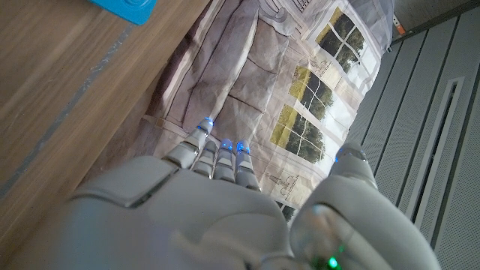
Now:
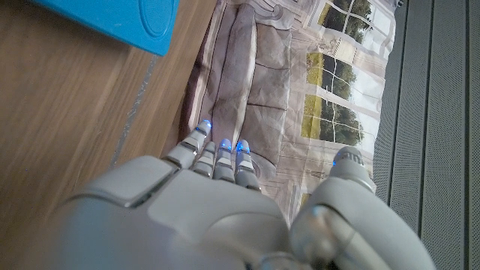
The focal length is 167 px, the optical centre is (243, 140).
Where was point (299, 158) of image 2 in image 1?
[262, 160]
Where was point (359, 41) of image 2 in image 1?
[346, 71]
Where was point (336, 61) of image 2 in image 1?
[320, 82]
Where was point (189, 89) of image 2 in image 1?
[173, 60]
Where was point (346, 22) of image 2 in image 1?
[340, 49]
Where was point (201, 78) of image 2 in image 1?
[188, 53]
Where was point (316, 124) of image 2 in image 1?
[285, 134]
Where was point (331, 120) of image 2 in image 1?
[300, 134]
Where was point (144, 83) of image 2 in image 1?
[118, 42]
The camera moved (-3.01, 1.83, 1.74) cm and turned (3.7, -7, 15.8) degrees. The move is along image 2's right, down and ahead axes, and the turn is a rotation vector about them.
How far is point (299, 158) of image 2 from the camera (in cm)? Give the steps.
Same point in image 1: (262, 160)
Lens distortion: small
Without the rotation = (262, 160) rotated by (-3.7, 7, -15.8) degrees = (290, 163)
Disparity in x = 290 - 299 = -9 px, too small to triangulate
Depth ~ 60.6 cm
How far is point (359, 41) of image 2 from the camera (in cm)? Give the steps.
Same point in image 1: (346, 71)
Lens distortion: small, but non-square pixels can throw off triangulation
Depth ~ 78.4 cm
